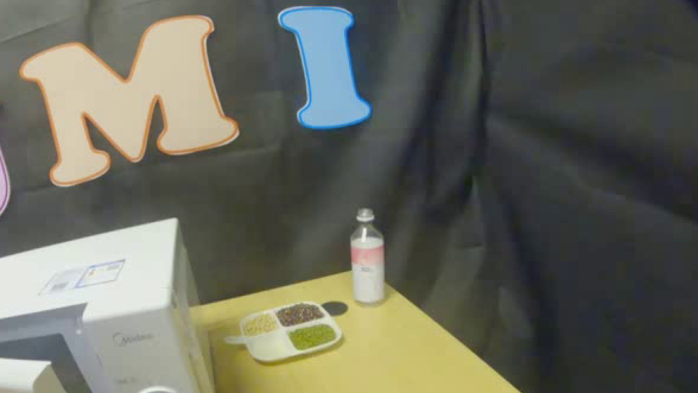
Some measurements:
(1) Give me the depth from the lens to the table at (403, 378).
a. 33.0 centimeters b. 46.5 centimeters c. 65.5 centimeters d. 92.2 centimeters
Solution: b
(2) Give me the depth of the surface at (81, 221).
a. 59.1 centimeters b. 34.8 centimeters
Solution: a
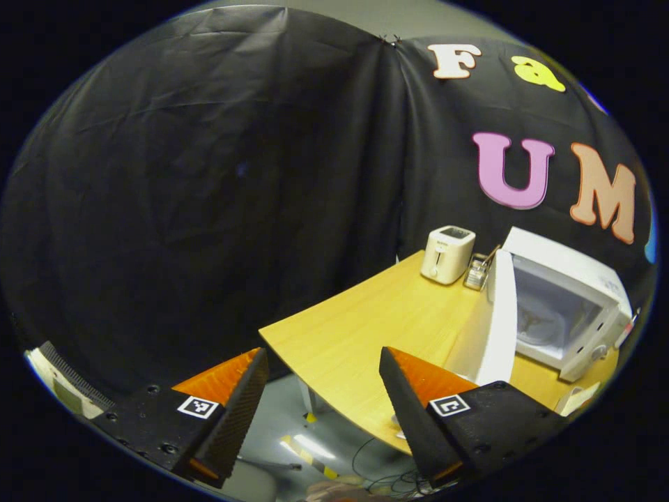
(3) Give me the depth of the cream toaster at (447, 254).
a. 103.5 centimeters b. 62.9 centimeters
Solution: b
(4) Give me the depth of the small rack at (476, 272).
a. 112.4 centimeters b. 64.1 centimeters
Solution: b
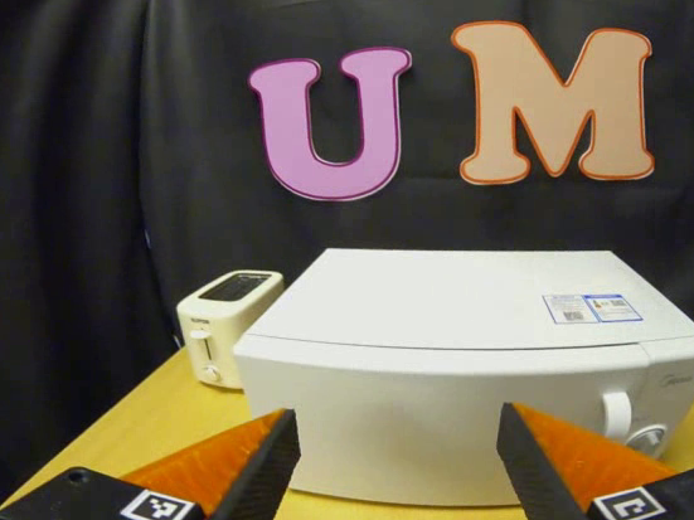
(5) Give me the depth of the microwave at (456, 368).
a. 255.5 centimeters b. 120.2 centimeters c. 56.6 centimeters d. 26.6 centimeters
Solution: d
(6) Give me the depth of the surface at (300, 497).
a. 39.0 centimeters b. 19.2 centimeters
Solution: a
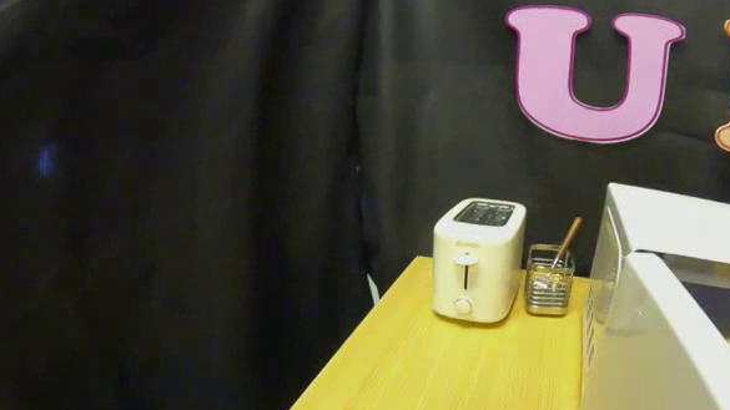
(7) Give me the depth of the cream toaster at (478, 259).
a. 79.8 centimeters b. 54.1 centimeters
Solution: b
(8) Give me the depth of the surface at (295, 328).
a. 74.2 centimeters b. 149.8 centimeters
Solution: a
